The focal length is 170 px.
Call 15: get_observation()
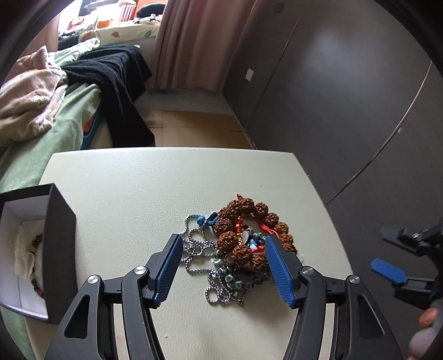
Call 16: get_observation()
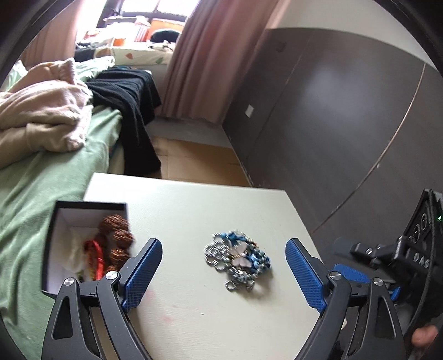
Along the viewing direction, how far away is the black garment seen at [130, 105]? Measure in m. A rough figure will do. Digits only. 0.51
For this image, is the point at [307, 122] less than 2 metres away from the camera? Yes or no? yes
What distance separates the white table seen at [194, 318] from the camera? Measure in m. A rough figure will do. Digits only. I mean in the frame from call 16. 0.16
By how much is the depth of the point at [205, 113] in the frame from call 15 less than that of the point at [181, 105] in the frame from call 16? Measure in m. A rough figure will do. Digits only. 0.19
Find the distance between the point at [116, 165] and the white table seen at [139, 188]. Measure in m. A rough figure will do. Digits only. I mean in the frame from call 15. 0.05
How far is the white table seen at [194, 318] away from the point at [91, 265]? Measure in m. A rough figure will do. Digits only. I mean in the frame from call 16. 0.14
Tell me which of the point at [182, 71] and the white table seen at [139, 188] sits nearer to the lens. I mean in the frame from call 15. white table seen at [139, 188]
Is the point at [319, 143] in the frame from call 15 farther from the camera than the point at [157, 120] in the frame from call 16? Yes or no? no
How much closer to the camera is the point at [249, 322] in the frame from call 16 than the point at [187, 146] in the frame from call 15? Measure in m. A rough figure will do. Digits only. 0.74
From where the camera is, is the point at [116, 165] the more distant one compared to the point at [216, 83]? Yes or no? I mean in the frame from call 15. no
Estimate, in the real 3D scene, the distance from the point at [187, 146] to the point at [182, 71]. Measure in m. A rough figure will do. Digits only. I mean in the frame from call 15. 0.82
